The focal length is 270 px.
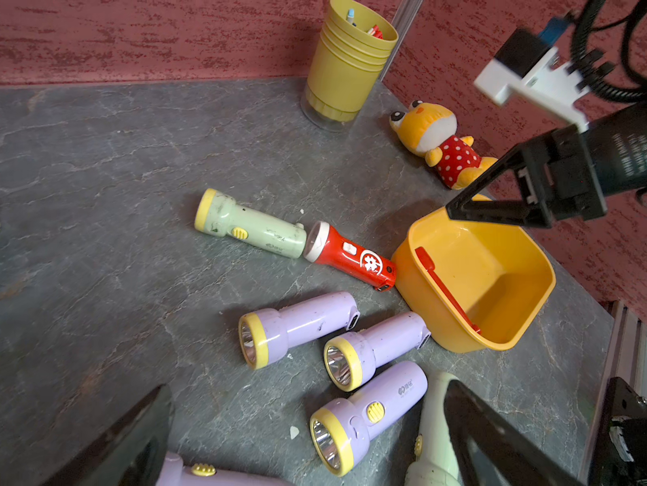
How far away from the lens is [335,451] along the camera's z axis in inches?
9.20

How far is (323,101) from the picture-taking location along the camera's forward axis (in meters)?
0.463

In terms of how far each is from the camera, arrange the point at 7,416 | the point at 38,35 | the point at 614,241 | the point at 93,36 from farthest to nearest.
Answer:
the point at 614,241 → the point at 93,36 → the point at 38,35 → the point at 7,416

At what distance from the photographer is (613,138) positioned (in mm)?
206

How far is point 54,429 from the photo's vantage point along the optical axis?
182 mm

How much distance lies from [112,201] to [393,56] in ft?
2.413

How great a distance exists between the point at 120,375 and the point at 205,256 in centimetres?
12.2

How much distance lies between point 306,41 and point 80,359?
606 mm

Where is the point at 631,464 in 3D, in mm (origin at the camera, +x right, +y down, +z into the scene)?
(360, 243, 341)

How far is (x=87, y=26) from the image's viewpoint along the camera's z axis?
329 mm

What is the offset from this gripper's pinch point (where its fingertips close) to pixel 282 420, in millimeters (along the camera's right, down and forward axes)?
(-31, 97, 145)

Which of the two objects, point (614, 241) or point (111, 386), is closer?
point (111, 386)

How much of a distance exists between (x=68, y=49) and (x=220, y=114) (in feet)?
0.639

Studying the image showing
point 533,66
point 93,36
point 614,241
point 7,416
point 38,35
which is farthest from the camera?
point 614,241

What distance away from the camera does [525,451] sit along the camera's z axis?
68 millimetres

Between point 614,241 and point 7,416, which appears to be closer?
point 7,416

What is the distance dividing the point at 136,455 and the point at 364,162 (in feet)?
1.585

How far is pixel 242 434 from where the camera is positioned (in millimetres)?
224

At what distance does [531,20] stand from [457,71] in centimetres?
13.9

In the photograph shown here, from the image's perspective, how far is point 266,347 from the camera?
0.741 ft

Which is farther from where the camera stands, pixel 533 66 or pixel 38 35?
pixel 38 35

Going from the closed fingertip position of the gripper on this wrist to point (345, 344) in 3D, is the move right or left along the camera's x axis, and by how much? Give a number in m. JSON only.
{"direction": "right", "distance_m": 0.025}

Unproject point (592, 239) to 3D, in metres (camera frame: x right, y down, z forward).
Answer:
(0.537, -0.006, 0.576)

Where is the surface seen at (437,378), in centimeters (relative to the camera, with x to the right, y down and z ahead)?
(11.8, 13.2, 29.2)

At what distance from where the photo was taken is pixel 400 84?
743 mm

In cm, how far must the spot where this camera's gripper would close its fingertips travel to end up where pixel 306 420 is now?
18.3

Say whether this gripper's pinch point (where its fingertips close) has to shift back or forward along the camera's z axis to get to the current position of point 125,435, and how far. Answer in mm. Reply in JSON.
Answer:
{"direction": "back", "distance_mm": 27}
